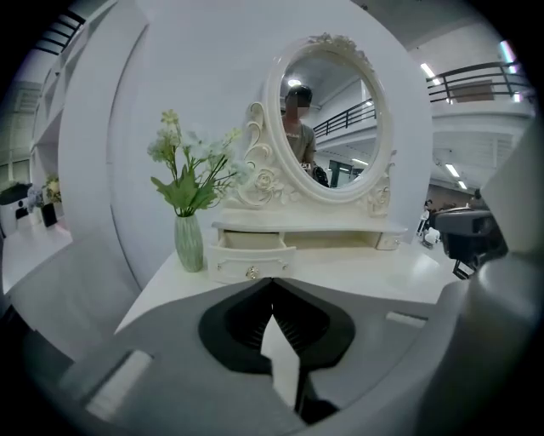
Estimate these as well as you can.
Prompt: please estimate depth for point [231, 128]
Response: Around 36 cm.

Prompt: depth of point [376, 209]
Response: Its depth is about 49 cm.

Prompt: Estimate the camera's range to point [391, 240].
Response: Approximately 40 cm.

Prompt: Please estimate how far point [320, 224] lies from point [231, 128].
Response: They're about 41 cm apart.

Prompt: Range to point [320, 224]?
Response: It's 36 cm away.

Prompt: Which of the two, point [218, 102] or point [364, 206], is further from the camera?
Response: My answer is point [364, 206].

